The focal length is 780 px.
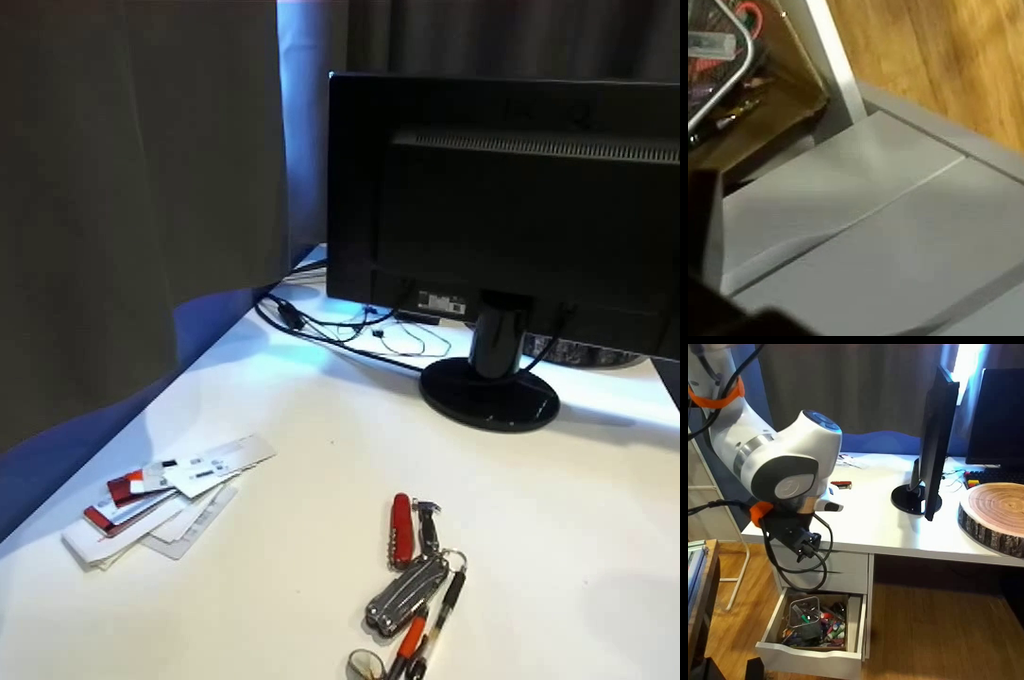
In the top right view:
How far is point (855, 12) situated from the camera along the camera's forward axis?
1036mm

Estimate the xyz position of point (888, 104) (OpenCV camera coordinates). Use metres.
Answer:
(0.022, -0.044, 0.545)

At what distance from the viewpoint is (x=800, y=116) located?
0.546 metres

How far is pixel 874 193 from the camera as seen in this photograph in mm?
450

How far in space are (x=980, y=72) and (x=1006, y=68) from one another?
0.046 metres

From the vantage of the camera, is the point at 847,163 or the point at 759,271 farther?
the point at 847,163

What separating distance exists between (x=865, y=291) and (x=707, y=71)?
23.6cm

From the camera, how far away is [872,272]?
1.274ft

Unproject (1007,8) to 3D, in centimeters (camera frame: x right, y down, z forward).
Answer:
(21.7, -23.0, 114.3)

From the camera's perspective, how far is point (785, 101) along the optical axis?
0.562 metres

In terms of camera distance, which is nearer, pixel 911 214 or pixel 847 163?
pixel 911 214

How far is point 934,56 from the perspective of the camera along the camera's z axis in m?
1.111

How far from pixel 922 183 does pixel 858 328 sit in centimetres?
11.2

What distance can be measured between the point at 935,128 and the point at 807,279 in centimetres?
14.3

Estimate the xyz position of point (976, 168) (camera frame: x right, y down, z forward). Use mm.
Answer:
(65, 0, 437)

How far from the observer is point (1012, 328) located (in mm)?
311

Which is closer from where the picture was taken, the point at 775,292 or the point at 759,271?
the point at 775,292

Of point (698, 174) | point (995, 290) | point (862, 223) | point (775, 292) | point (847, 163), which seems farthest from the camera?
point (847, 163)

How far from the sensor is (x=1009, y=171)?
1.378ft

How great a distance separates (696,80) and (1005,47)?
711mm

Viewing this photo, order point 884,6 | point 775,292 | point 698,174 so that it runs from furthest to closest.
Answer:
point 884,6
point 775,292
point 698,174

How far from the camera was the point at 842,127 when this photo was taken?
0.557m

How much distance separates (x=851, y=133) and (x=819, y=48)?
63 mm
